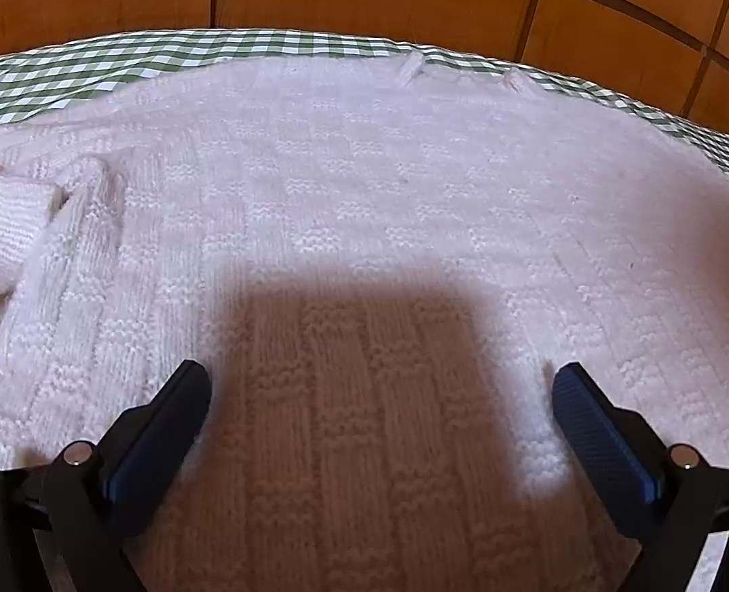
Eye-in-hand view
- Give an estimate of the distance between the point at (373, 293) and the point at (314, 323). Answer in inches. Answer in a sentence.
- The segment joining the point at (373, 293) and the point at (314, 323) has a length of 0.9 in.
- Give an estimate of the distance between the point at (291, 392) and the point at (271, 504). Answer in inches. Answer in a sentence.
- The segment joining the point at (291, 392) and the point at (271, 504) has a length of 1.2 in.
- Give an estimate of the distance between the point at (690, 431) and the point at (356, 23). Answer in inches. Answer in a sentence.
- The segment joining the point at (690, 431) and the point at (356, 23) has a length of 19.8 in.
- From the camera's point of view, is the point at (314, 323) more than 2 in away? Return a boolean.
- true
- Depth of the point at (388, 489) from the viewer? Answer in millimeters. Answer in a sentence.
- The range from the camera to the point at (388, 489) is 92 mm.
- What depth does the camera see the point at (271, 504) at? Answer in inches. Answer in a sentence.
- The distance between the lens and the point at (271, 504) is 3.4 in.
